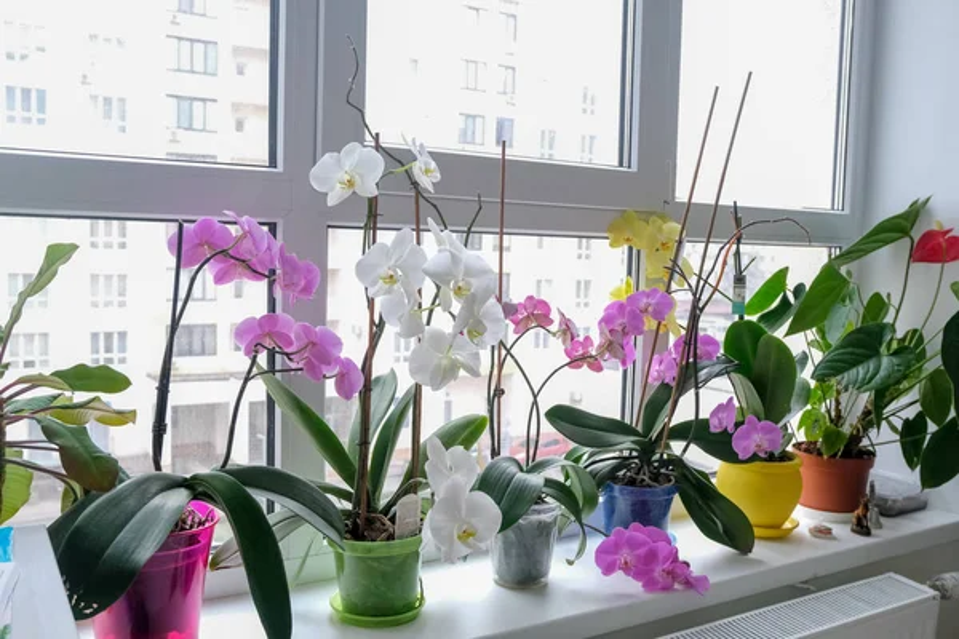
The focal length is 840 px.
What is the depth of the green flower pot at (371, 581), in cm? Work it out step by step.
Endpoints: (330, 600), (424, 599)
True span ≈ 12.8 cm
Span in the image = sqrt((424 - 330)^2 + (600 - 599)^2) = 94 px
Distance = focal length * true span / span in the image = 840 * 12.8 / 94 = 114.4 cm
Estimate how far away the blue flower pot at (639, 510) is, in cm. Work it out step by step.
Endpoints: (600, 497), (675, 497)
True span ≈ 12.3 cm
Span in the image = 675 - 600 = 75 px
Distance = focal length * true span / span in the image = 840 * 12.3 / 75 = 137.8 cm
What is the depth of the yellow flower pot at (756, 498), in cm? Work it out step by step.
Endpoints: (715, 483), (802, 483)
True span ≈ 16.0 cm
Span in the image = 802 - 715 = 87 px
Distance = focal length * true span / span in the image = 840 * 16.0 / 87 = 154.5 cm
